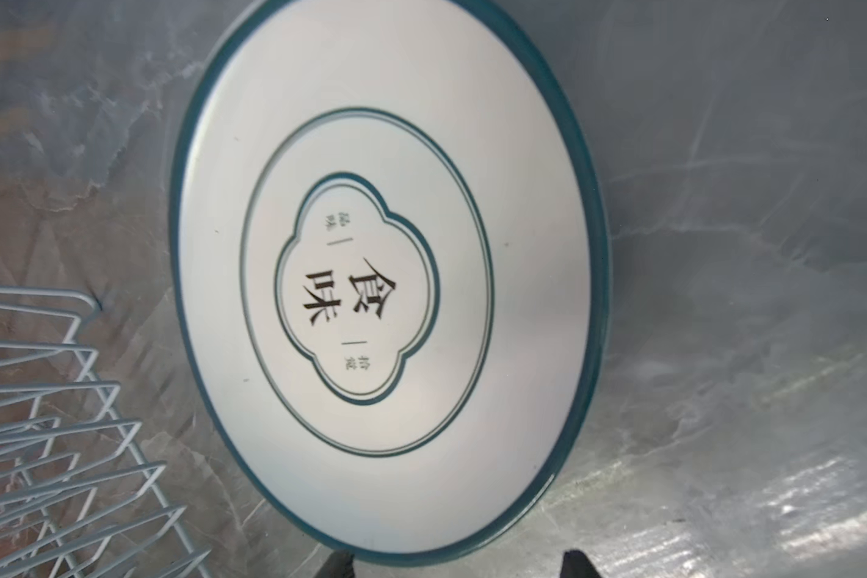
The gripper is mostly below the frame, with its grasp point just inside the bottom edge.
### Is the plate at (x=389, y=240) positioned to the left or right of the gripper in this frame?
left

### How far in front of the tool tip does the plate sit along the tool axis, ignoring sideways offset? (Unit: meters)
0.077

